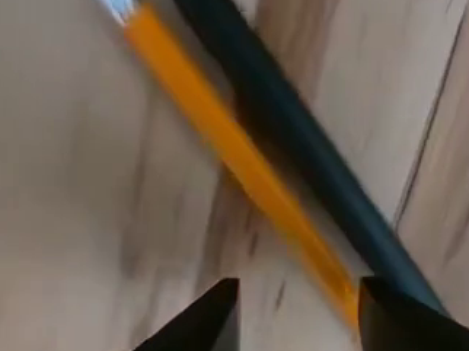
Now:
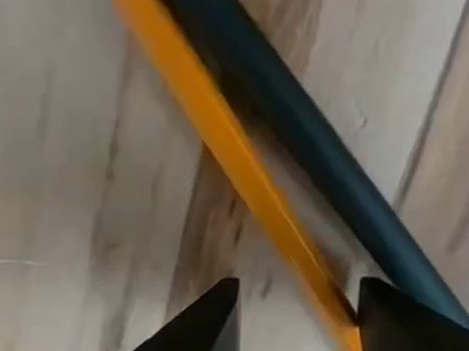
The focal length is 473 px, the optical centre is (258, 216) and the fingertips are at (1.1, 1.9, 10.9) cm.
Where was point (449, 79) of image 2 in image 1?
[442, 103]
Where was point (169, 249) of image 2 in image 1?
[192, 259]
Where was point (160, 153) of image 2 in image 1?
[183, 176]
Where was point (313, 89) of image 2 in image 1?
[324, 114]
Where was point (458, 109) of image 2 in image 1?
[451, 130]
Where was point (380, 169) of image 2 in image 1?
[381, 188]
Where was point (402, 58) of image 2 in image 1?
[401, 86]
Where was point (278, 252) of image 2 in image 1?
[292, 263]
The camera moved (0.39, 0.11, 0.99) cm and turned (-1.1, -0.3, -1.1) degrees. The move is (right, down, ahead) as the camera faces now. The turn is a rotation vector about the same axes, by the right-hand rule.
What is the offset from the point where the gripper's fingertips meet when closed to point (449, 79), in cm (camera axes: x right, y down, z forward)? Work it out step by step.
Same point in image 1: (442, 103)
Lens distortion: small
With the camera's turn undone = (442, 103) rotated by (1.1, 0.3, 1.1) degrees = (448, 97)
Parallax in y = 97 - 79 = 18 px
Pixels from centre = 97 - 216 = -119 px
Depth = (focal length * move down - pixels from centre * move ahead) / parallax = (473 * 0.11 - (-119) * 0.99) / 18 = (52.03 - (-117.81)) / 18 = 169.84 / 18 = 9.4 cm
Right of the camera = (x - centre x) * depth / focal length = (449 - 258) * 9.4 / 473 = 3.8 cm
Down from the camera = (y - centre y) * depth / focal length = (79 - 216) * 9.4 / 473 = -2.7 cm
Offset = (right, down, depth) - fingertips = (3.8, -2.7, 9.4) - (1.1, 1.9, 10.9) = (2.7, -4.6, -1.5) cm
Between the fingers? no
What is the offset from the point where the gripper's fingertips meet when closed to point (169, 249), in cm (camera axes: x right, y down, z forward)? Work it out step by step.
Same point in image 1: (192, 259)
Lens distortion: small
With the camera's turn undone = (192, 259) rotated by (1.1, 0.3, 1.1) degrees = (194, 249)
Parallax in x = 194 - 169 = 25 px
Pixels from centre = 194 - 258 = -64 px
Depth = (focal length * move right - pixels from centre * move ahead) / parallax = (473 * 0.39 - (-64) * 0.99) / 25 = (184.47 - (-63.36)) / 25 = 247.83 / 25 = 9.9 cm
Right of the camera = (x - centre x) * depth / focal length = (169 - 258) * 9.9 / 473 = -1.9 cm
Down from the camera = (y - centre y) * depth / focal length = (249 - 216) * 9.9 / 473 = 0.7 cm
Offset = (right, down, depth) - fingertips = (-1.9, 0.7, 9.9) - (1.1, 1.9, 10.9) = (-3.0, -1.2, -1.0) cm
Between the fingers? maybe
